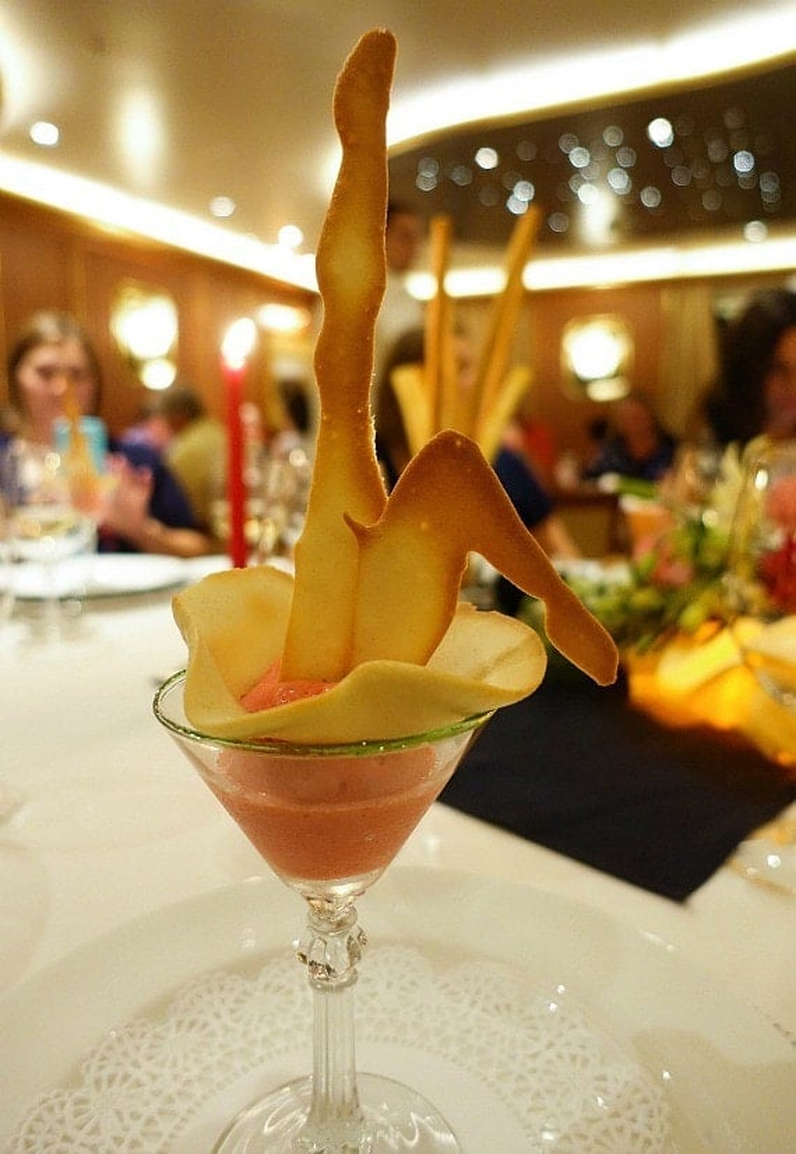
Looking through the camera, the flower arrangement is about sixty-eight centimetres away.
